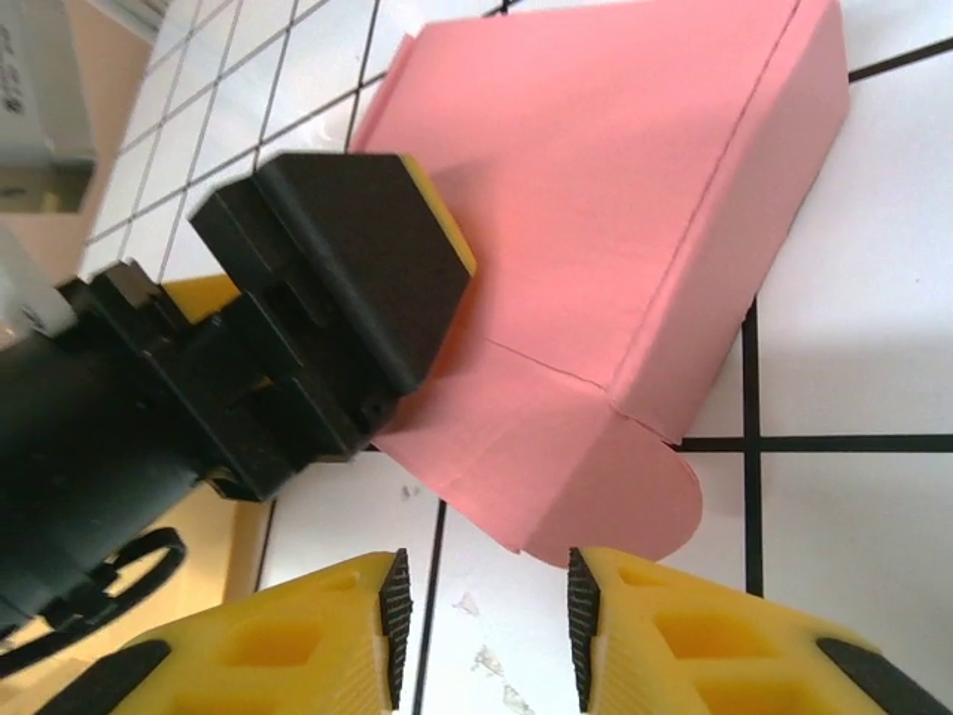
finger alignment to the box at (596, 209): 2.7 cm right and 4.2 cm up
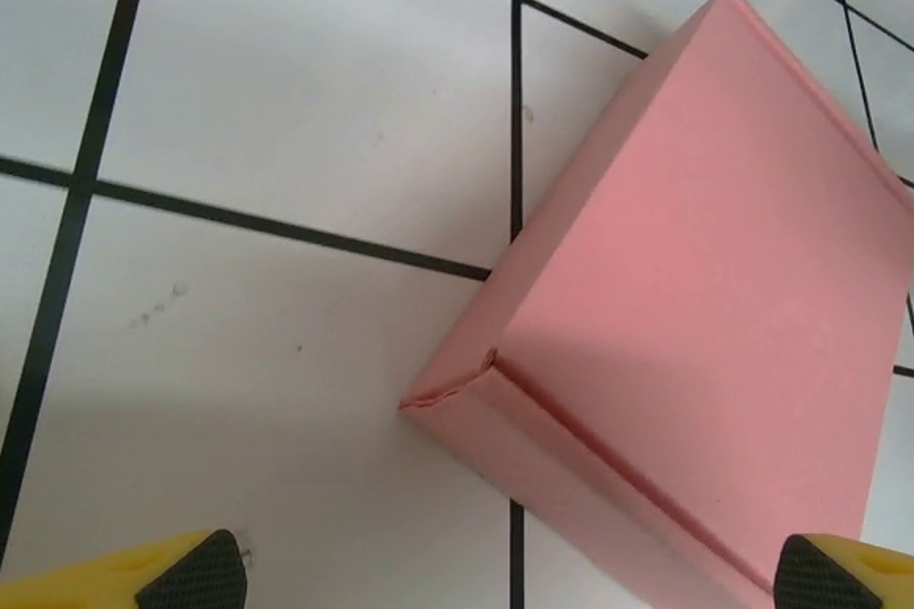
finger alignment to the box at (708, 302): 4.6 cm right and 1.5 cm up
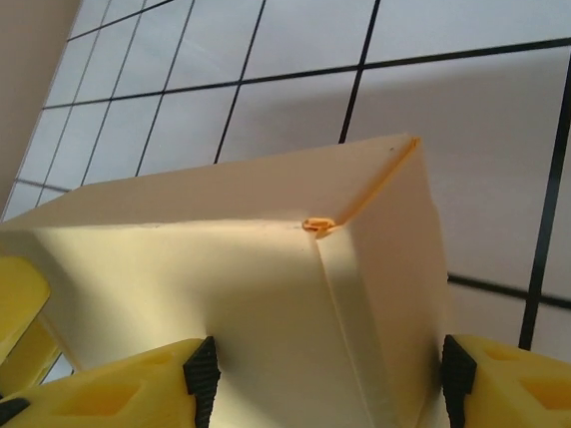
finger alignment to the box at (299, 308): 0.5 cm left and 2.5 cm up
